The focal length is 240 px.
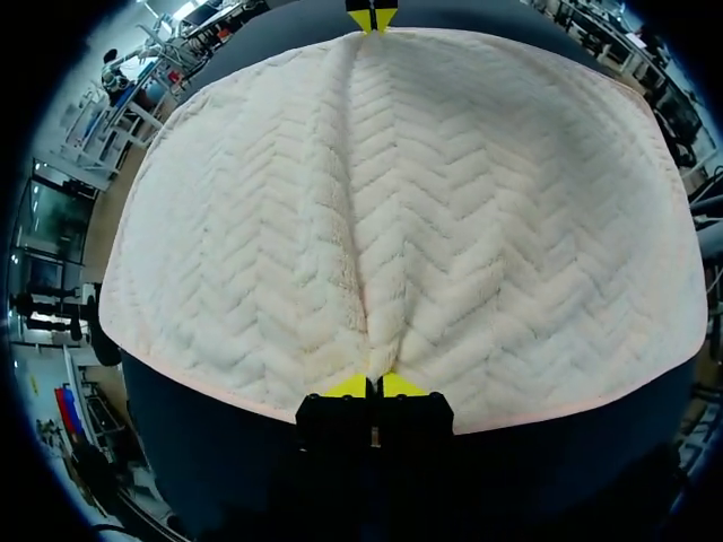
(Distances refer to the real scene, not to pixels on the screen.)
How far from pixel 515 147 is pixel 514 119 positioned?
0.03 metres

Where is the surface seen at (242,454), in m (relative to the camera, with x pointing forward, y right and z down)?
(0.111, -0.087, 0.117)

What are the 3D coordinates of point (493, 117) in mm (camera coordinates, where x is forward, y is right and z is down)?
(113, 78, -104)

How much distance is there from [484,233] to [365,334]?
2.97 inches

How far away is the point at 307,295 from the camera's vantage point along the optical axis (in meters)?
0.12

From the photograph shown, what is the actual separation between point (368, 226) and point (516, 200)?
0.08 metres

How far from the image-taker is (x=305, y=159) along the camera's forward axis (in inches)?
4.81

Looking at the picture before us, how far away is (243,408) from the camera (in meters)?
0.12

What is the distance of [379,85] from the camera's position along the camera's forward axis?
0.406 feet

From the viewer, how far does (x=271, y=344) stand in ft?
0.38

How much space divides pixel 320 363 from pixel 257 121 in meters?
0.17

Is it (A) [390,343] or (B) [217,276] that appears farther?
(B) [217,276]

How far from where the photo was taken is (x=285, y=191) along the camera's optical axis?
0.402ft

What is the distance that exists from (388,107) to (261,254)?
117 millimetres

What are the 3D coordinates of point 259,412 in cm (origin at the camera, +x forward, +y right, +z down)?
(11.4, -6.6, 7.8)

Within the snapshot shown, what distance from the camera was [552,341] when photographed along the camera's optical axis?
9.6cm

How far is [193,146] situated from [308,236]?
167mm

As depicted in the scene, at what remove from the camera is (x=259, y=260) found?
0.12 metres

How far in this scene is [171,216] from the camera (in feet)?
0.45
